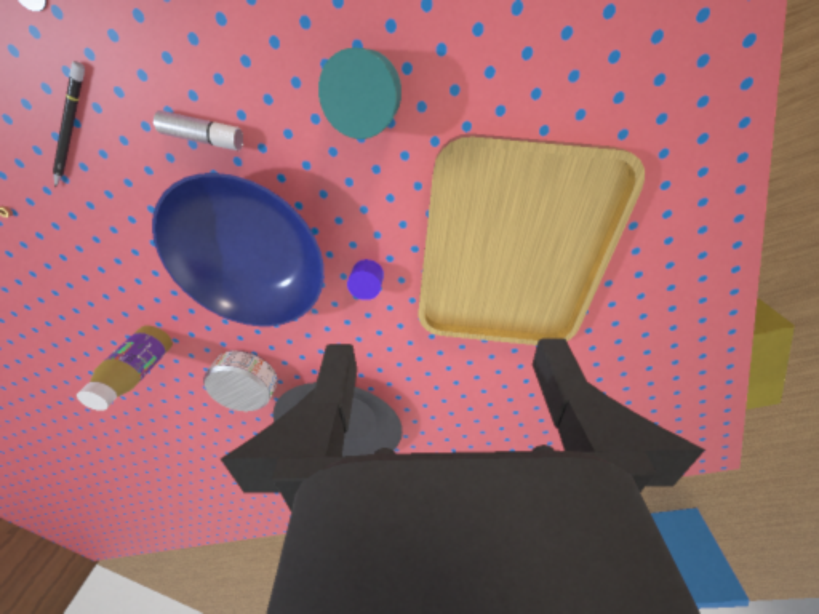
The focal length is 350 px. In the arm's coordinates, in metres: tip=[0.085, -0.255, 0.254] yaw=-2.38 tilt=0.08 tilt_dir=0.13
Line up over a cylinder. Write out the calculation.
Cylinder: at (359, 91)
Where the gripper would land: (441, 176)
Gap right in the picture ≈ -0.059 m
Gap up in the picture ≈ 0.069 m
Picture right, in the arm's axes = (cos(yaw), sin(yaw)) = (cos(-2.38), sin(-2.38)) = (-0.724, -0.690)
Picture up, in the arm's axes = (-sin(yaw), cos(yaw)) = (0.690, -0.724)
Move = gap right × picture right + gap up × picture up = -0.059 × (-0.724, -0.690) + 0.069 × (0.690, -0.724) = (0.090, -0.009) m
Target = tip + move = (0.085, -0.255) + (0.090, -0.009) = (0.175, -0.264) m
Distance to move = √(0.090² + (-0.009)²) = 0.090 m
Lined up before the move (within 0.02 m)? 0.090 ≥ 0.02, so no
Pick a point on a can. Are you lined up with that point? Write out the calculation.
Can: at (240, 381)
Where the gripper would land: (441, 176)
Gap right in the picture ≈ -0.245 m
Gap up in the picture ≈ -0.235 m
Picture right, in the arm's axes = (cos(yaw), sin(yaw)) = (cos(-2.38), sin(-2.38)) = (-0.724, -0.690)
Picture up, in the arm's axes = (-sin(yaw), cos(yaw)) = (0.690, -0.724)
Move = gap right × picture right + gap up × picture up = -0.245 × (-0.724, -0.690) + (-0.235) × (0.690, -0.724) = (0.015, 0.339) m
Target = tip + move = (0.085, -0.255) + (0.015, 0.339) = (0.100, 0.084) m
Distance to move = √(0.015² + 0.339²) = 0.339 m
Lined up (within 0.02 m)? 0.339 ≥ 0.02, so no
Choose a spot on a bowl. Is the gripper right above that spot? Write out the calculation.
Bowl: at (237, 250)
Where the gripper would land: (441, 176)
Gap right in the picture ≈ -0.210 m
Gap up in the picture ≈ -0.071 m
Picture right, in the arm's axes = (cos(yaw), sin(yaw)) = (cos(-2.38), sin(-2.38)) = (-0.724, -0.690)
Picture up, in the arm's axes = (-sin(yaw), cos(yaw)) = (0.690, -0.724)
Move = gap right × picture right + gap up × picture up = -0.210 × (-0.724, -0.690) + (-0.071) × (0.690, -0.724) = (0.103, 0.196) m
Target = tip + move = (0.085, -0.255) + (0.103, 0.196) = (0.188, -0.059) m
Distance to move = √(0.103² + 0.196²) = 0.221 m
Lined up (within 0.02 m)? 0.221 ≥ 0.02, so no
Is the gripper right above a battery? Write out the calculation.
Battery: at (199, 130)
Where the gripper would land: (441, 176)
Gap right in the picture ≈ -0.199 m
Gap up in the picture ≈ 0.043 m
Picture right, in the arm's axes = (cos(yaw), sin(yaw)) = (cos(-2.38), sin(-2.38)) = (-0.724, -0.690)
Picture up, in the arm's axes = (-sin(yaw), cos(yaw)) = (0.690, -0.724)
Move = gap right × picture right + gap up × picture up = -0.199 × (-0.724, -0.690) + 0.043 × (0.690, -0.724) = (0.174, 0.106) m
Target = tip + move = (0.085, -0.255) + (0.174, 0.106) = (0.259, -0.149) m
Distance to move = √(0.174² + 0.106²) = 0.204 m
Lined up (within 0.02 m)? 0.204 ≥ 0.02, so no
